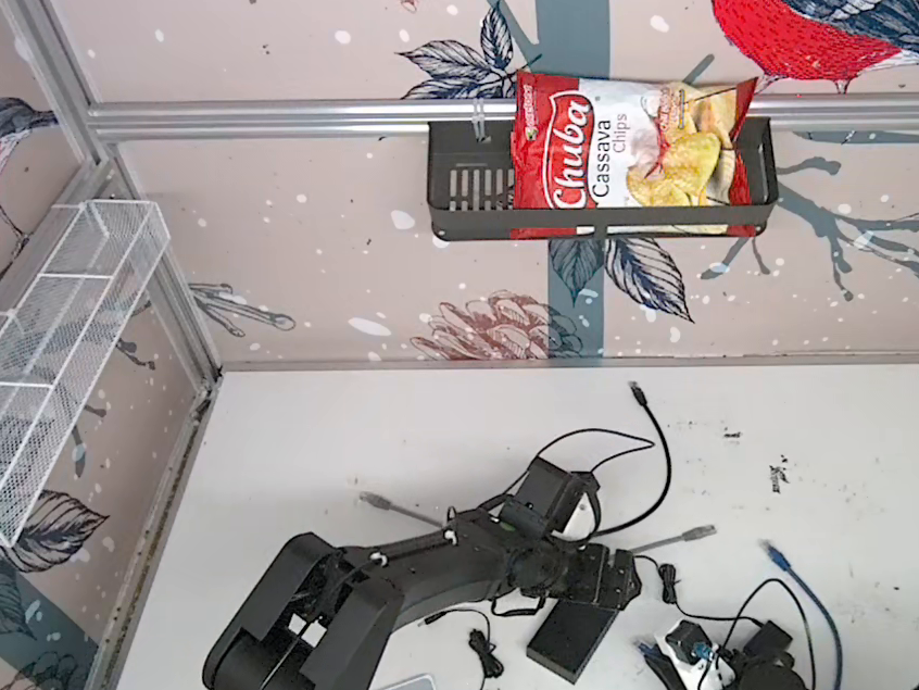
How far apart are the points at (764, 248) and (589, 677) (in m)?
0.663
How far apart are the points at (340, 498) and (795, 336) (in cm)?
75.2
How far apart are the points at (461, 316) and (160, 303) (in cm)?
44.3
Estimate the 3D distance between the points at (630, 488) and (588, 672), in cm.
27.4
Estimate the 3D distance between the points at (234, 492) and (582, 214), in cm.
60.5
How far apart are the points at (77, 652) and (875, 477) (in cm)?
106.4
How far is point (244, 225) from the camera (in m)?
1.108
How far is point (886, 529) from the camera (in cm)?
105.7
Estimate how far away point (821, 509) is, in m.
1.070
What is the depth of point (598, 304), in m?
1.231
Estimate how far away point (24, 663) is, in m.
0.860
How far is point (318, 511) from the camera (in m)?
1.077
